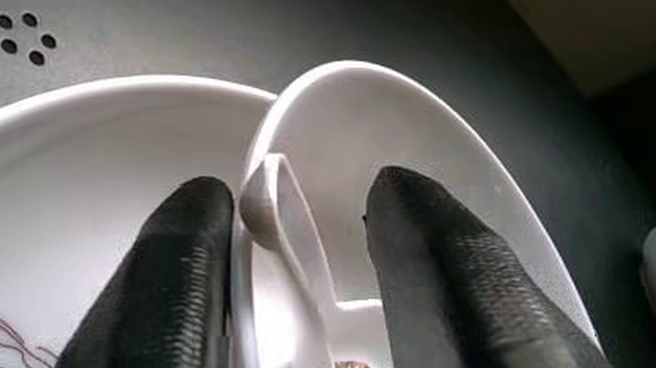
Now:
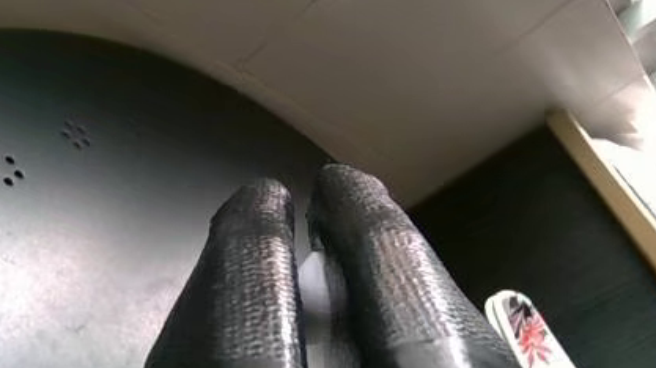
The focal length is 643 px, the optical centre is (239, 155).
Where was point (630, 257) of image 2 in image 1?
out of view
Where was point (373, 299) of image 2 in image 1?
on the gripper
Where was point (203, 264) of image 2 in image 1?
on the gripper
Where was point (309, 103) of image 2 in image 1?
out of view
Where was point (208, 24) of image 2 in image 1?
out of view
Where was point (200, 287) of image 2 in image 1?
on the gripper
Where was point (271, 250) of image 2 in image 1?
on the gripper
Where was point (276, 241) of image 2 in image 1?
on the gripper
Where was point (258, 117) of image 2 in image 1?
out of view
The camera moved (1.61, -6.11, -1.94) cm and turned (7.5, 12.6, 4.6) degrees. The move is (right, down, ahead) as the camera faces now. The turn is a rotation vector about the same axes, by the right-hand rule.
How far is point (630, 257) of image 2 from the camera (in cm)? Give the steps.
Match in image 1: out of view, so can't triangulate
Estimated depth ≈ 60.1 cm
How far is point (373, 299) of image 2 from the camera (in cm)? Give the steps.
Match in image 1: it moves with the camera, so can't triangulate
Estimated depth ≈ 6.5 cm
